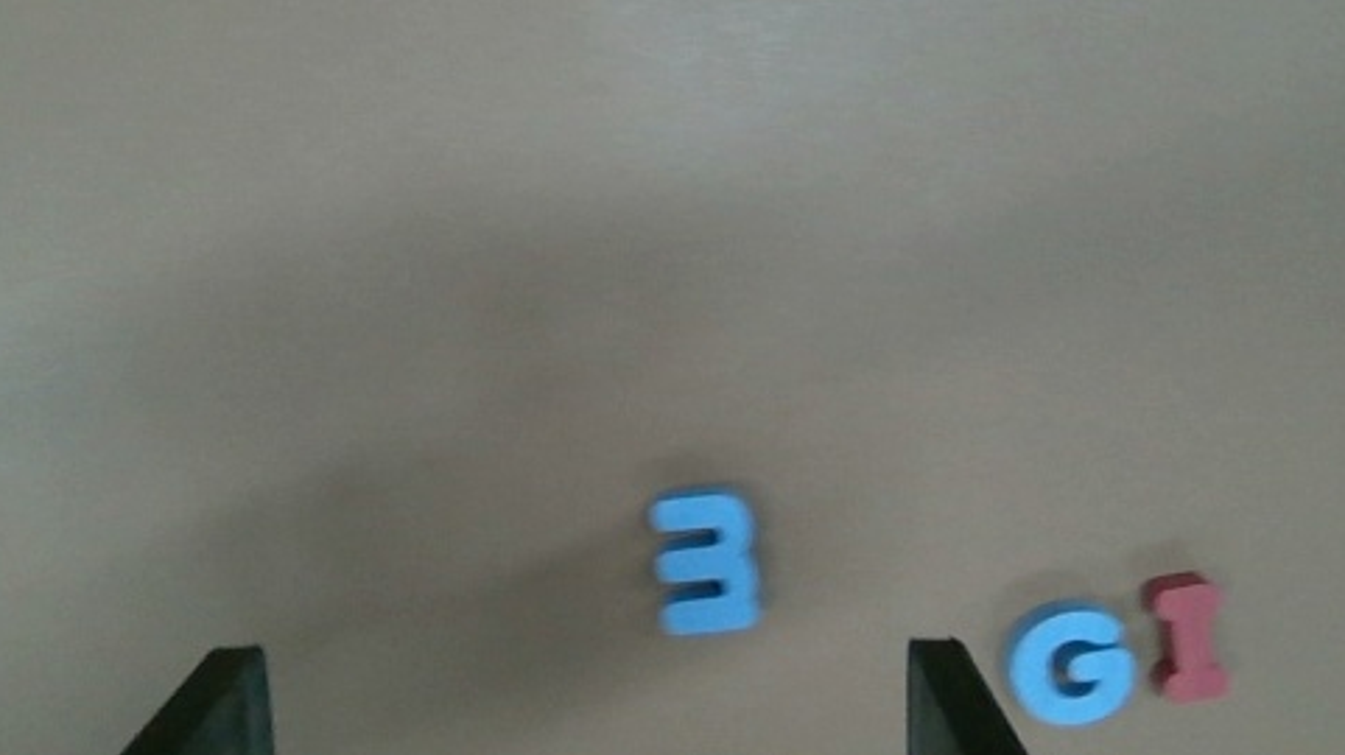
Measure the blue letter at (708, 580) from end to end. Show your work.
True size ~ 3.9 cm
Endpoints: (699, 487), (714, 632)
Size in the image = sqrt((714 - 699)**2 + (632 - 487)**2) = 146 px
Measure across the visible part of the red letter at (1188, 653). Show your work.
True size ~ 3.5 cm
Endpoints: (1178, 575), (1194, 700)
Size in the image = sqrt((1194 - 1178)**2 + (700 - 575)**2) = 126 px
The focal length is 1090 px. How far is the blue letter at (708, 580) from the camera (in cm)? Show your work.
Depth = focal length * true size / size in the image = 1090 * 3.9 / 146 = 29.1 cm
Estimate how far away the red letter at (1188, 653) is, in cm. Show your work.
Depth = focal length * true size / size in the image = 1090 * 3.5 / 126 = 30.3 cm
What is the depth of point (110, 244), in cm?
26.9
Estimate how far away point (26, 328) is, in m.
0.271
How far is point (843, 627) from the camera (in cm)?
28.6
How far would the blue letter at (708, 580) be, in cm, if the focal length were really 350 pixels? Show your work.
Depth = focal length * true size / size in the image = 350 * 3.9 / 146 = 9.3 cm
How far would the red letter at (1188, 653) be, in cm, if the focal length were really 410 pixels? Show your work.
Depth = focal length * true size / size in the image = 410 * 3.5 / 126 = 11.4 cm
